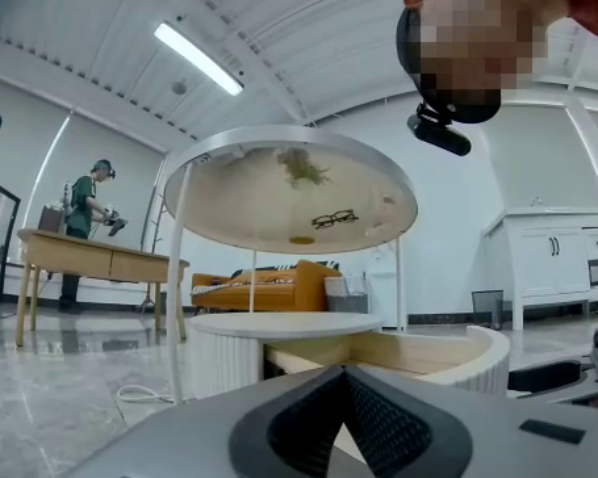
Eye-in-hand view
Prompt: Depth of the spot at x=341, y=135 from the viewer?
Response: 0.247 metres

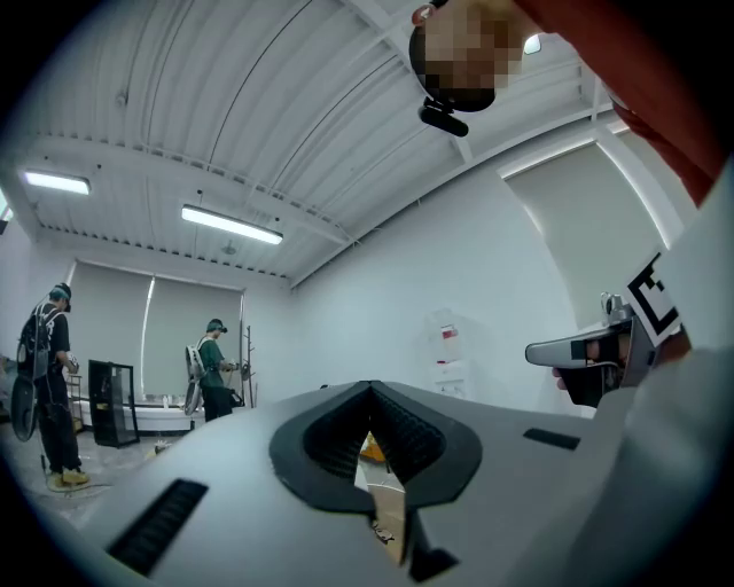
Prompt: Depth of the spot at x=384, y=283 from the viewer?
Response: 2.206 metres

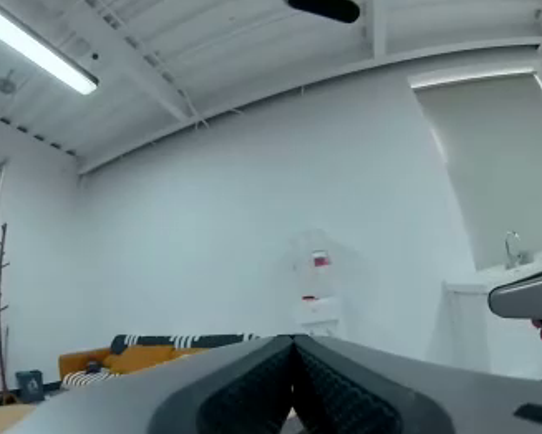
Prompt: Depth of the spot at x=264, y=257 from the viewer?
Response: 1.980 metres

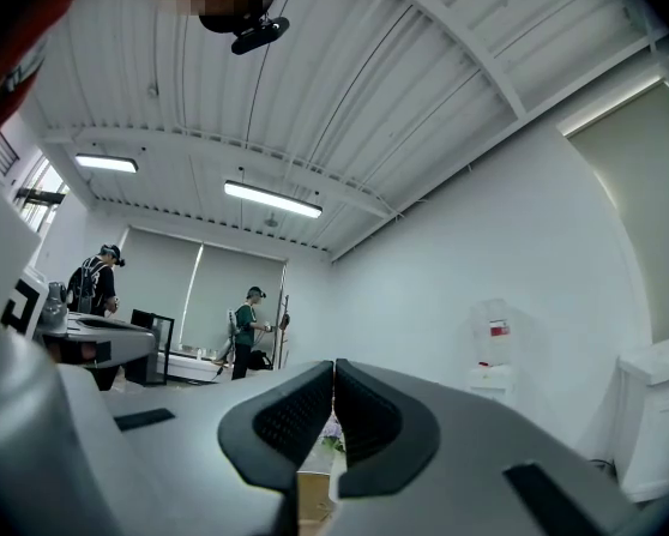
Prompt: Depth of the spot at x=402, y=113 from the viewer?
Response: 1.318 metres

